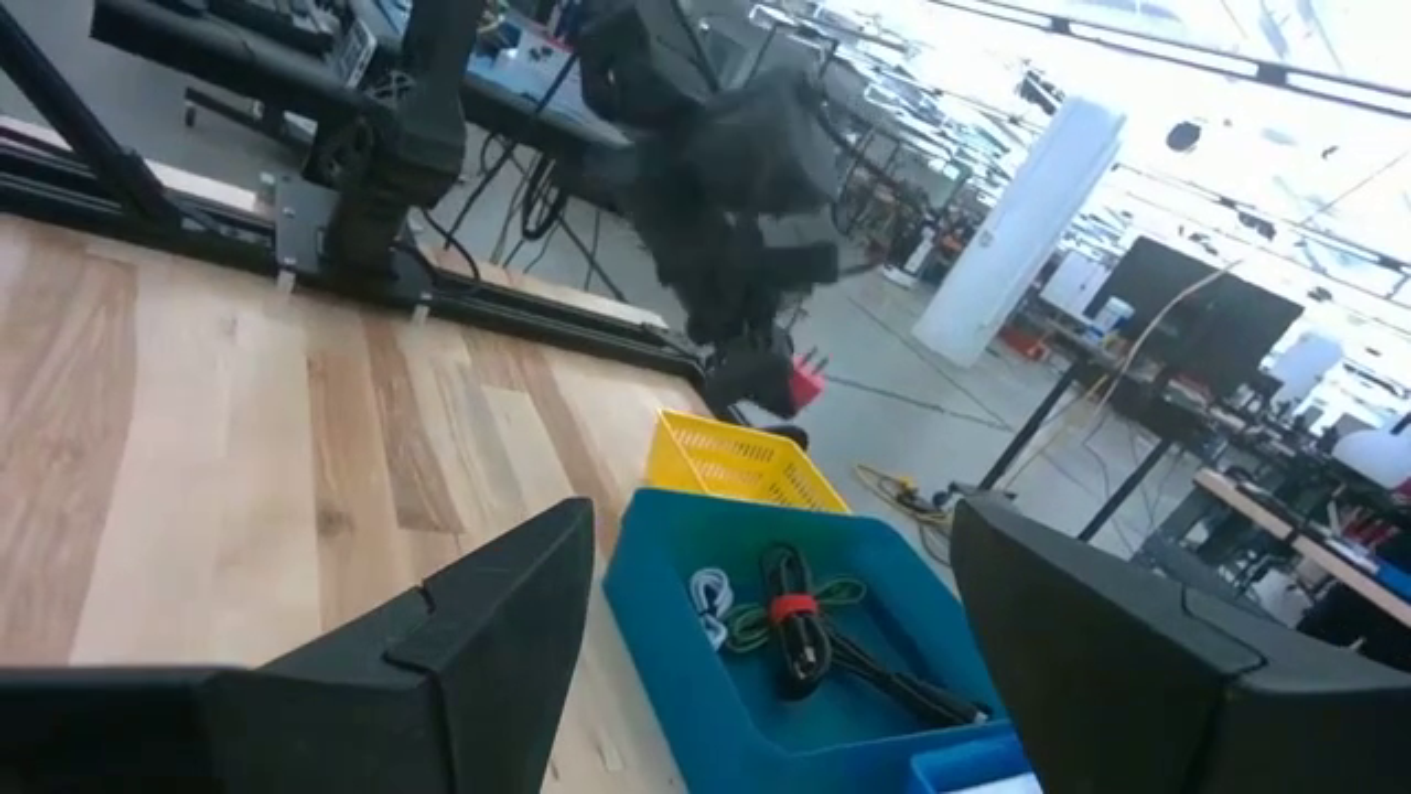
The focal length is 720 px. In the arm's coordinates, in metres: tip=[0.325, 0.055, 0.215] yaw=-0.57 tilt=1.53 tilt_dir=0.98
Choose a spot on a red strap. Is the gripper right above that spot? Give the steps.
Red strap: at (796, 603)
Spot straight below the gripper: below the image
Error right in the image ≈ 0.161 m
Error up in the image ≈ 0.288 m
Image right, in the arm's axes = (cos(yaw), sin(yaw)) = (cos(-0.57), sin(-0.57)) = (0.842, -0.540)
Image up, in the arm's axes = (-sin(yaw), cos(yaw)) = (0.540, 0.842)
Move = error right × image right + error up × image up = 0.161 × (0.842, -0.540) + 0.288 × (0.540, 0.842) = (0.291, 0.156) m
Goal = tip + move = (0.325, 0.055) + (0.291, 0.156) = (0.616, 0.211) m
Distance to move = √(0.291² + 0.156²) = 0.330 m
Lined up (within 0.02 m)? 0.330 ≥ 0.02, so no
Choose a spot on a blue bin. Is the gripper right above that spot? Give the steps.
Blue bin: at (982, 762)
Spot straight below the gripper: below the image
Error right in the image ≈ 0.257 m
Error up in the image ≈ 0.190 m
Image right, in the arm's axes = (cos(yaw), sin(yaw)) = (cos(-0.57), sin(-0.57)) = (0.842, -0.540)
Image up, in the arm's axes = (-sin(yaw), cos(yaw)) = (0.540, 0.842)
Move = error right × image right + error up × image up = 0.257 × (0.842, -0.540) + 0.190 × (0.540, 0.842) = (0.319, 0.021) m
Goal = tip + move = (0.325, 0.055) + (0.319, 0.021) = (0.644, 0.076) m
Distance to move = √(0.319² + 0.021²) = 0.320 m
Lined up (within 0.02 m)? 0.320 ≥ 0.02, so no
